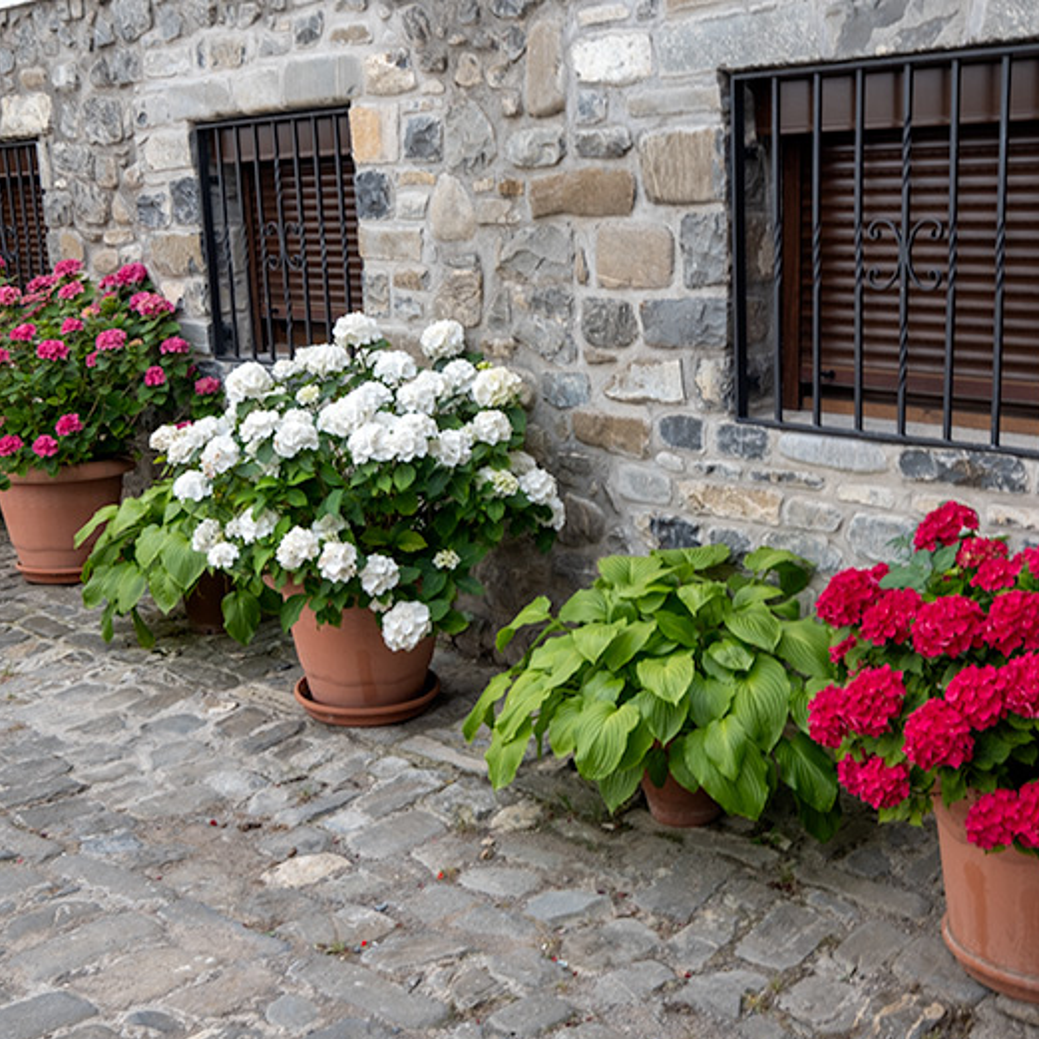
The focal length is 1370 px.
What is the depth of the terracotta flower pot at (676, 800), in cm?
352.0
